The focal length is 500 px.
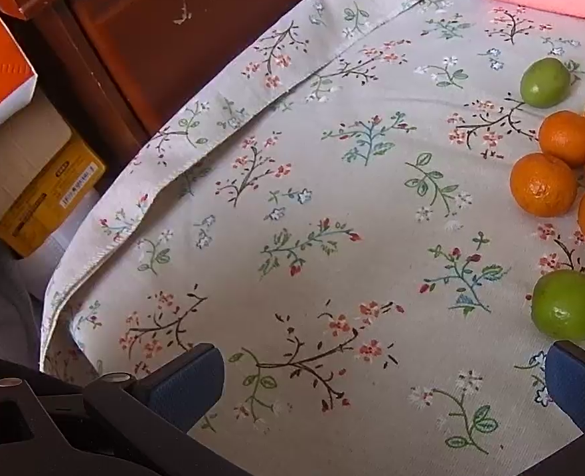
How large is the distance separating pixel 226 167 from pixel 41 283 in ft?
0.97

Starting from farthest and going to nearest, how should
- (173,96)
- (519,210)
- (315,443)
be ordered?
(173,96), (519,210), (315,443)

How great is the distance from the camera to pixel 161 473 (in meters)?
0.07

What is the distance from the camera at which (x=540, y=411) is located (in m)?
0.18

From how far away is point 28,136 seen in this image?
402mm

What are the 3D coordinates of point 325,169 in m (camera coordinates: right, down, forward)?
(0.020, -0.041, 0.296)

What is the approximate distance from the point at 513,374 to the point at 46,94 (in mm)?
430

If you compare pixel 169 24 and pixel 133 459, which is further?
pixel 169 24

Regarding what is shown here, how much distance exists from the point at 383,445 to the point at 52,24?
32.6cm

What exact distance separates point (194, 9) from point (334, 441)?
0.975 feet

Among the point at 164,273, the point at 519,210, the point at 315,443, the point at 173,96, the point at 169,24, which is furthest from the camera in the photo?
the point at 173,96

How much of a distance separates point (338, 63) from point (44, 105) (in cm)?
26.5

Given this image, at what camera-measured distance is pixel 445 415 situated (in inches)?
7.47

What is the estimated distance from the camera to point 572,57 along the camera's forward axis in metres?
0.29

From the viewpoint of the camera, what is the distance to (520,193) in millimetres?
218

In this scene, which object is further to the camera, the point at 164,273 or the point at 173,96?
the point at 173,96

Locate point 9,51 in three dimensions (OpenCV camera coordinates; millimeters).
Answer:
(-230, -141, 327)

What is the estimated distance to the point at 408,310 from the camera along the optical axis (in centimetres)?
22.5

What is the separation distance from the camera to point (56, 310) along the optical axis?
11.02 inches

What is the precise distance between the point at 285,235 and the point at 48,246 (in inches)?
12.78

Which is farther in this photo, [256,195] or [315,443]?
[256,195]

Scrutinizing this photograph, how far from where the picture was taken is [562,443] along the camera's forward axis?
16.4 centimetres

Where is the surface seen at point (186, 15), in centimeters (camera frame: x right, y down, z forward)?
(-8.2, -15.8, 33.0)
